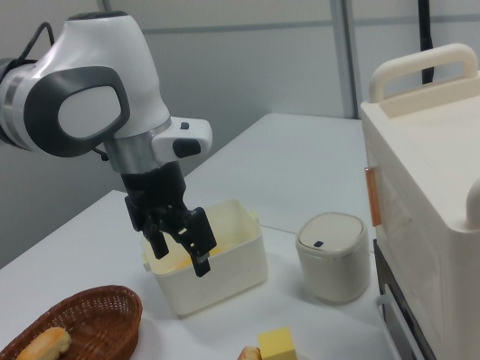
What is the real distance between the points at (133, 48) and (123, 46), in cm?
1.2
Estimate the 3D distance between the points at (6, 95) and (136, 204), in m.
0.200
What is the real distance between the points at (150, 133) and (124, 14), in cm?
13.1
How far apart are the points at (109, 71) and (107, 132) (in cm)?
6.5
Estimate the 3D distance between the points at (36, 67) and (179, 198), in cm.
22.7
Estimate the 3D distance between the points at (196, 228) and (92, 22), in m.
0.265
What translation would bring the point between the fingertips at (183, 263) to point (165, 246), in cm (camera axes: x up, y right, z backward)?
2.3, -2.9, -2.7
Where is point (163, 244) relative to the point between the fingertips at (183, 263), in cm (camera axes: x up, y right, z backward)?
2.6, -3.2, -2.3
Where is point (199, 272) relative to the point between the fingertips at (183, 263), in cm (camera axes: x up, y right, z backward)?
-0.9, 2.7, 4.2
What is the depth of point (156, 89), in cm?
64.1
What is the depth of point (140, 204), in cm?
69.2
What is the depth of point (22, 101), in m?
0.546
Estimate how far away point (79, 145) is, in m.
0.571
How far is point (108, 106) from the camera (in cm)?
57.7
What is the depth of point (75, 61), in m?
0.566
